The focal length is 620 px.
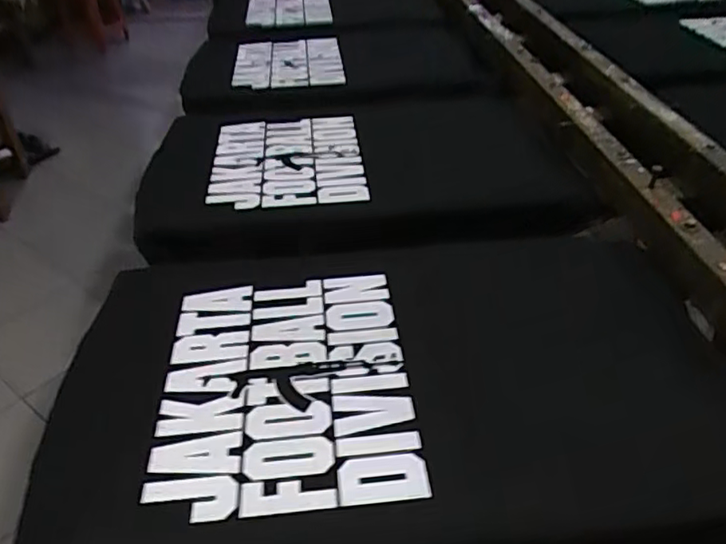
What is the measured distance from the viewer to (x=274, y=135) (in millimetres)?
1099

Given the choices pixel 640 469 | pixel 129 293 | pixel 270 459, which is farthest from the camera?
pixel 129 293

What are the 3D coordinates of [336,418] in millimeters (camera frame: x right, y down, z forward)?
(-25, 137, 574)

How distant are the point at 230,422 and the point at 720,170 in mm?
738

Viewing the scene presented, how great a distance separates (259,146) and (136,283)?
1.233 feet

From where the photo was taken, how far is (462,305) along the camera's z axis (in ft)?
2.629

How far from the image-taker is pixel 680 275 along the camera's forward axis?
76.7 centimetres

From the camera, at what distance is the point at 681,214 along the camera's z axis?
75.7 cm

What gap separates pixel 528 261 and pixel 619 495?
0.300 meters

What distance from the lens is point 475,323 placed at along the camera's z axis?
2.662 ft

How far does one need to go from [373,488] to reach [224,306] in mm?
289

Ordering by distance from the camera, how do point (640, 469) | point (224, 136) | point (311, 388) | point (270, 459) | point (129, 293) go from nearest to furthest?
1. point (270, 459)
2. point (311, 388)
3. point (640, 469)
4. point (129, 293)
5. point (224, 136)

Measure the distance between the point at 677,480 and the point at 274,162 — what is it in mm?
699

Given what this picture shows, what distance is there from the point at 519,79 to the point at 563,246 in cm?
51.1

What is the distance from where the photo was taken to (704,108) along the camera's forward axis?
121.6 centimetres

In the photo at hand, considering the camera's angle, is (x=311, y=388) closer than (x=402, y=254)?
Yes

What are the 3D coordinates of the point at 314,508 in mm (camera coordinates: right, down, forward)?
(-40, 194, 504)

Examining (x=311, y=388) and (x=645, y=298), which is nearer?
(x=311, y=388)

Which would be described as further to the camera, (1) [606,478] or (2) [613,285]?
(2) [613,285]

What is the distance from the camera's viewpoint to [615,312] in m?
0.803

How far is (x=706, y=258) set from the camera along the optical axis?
70.2 centimetres

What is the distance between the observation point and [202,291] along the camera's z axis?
0.721 m

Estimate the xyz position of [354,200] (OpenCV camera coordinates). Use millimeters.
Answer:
(-12, -104, 900)
